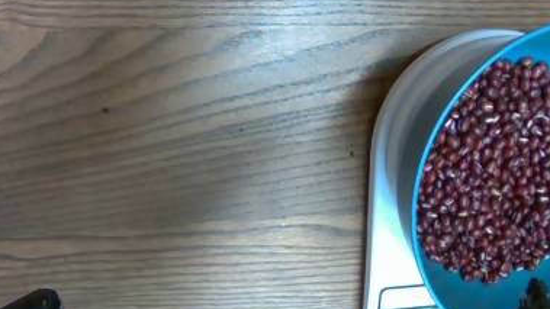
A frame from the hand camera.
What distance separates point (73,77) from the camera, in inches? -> about 10.9 in
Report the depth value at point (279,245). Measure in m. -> about 0.310 m
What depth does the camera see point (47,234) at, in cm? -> about 29.0 cm
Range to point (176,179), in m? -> about 0.294 m
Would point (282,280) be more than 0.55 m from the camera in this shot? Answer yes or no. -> no
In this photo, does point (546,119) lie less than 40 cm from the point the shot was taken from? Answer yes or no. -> yes
